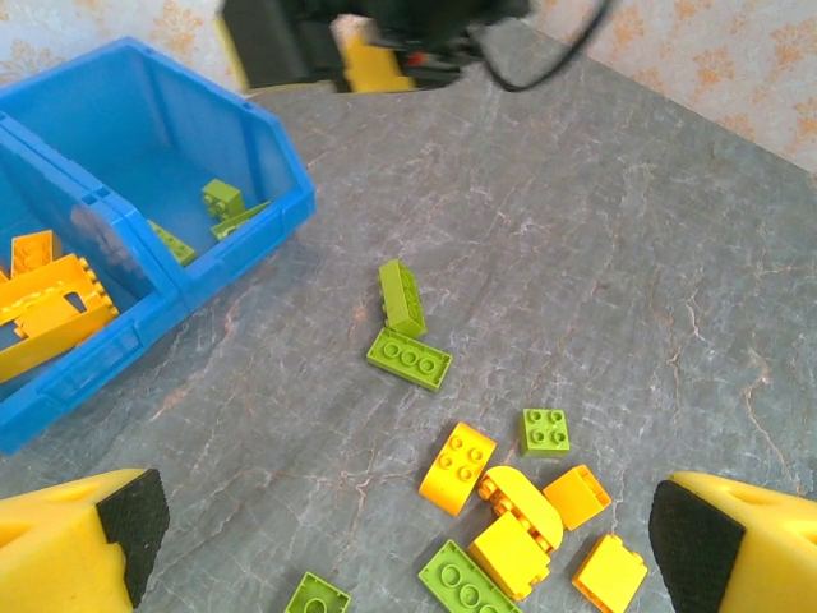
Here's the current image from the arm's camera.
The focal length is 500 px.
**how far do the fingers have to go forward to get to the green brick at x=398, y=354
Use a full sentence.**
The approach depth from the fingertips to the green brick at x=398, y=354 is about 28.7cm.

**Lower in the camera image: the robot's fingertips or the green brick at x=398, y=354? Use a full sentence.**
In the camera image, the robot's fingertips appear lower than the green brick at x=398, y=354.

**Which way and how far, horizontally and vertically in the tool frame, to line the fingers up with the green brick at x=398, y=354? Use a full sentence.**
In gripper coordinates, pointing the fingers straight at the green brick at x=398, y=354 calls for a shift of 0.8cm left and 14.3cm down.

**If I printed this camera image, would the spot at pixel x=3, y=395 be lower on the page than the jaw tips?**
No.

